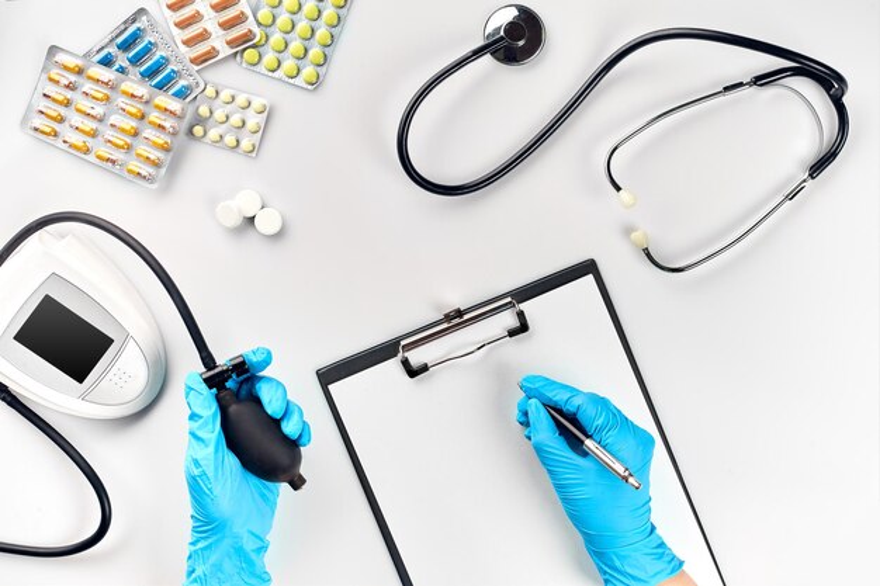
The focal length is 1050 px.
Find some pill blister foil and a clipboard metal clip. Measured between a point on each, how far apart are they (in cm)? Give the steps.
Pill blister foil: pixel (104, 117), depth ≈ 81.5 cm
Clipboard metal clip: pixel (458, 325), depth ≈ 83.9 cm
Offset across the image ≈ 31.8 cm
Depth offset = 83.9 − 81.5 = 2.4 cm
Straight-line distance = √(offset across the image² + depth offset²) = √(31.8² + 2.4²) = 31.9 cm
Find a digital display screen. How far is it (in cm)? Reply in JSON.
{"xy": [63, 339], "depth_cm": 79.2}
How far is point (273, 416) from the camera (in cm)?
76.8
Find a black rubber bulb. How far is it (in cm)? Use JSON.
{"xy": [255, 430], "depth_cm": 74.4}
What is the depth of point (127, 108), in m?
0.809
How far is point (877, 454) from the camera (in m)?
0.894
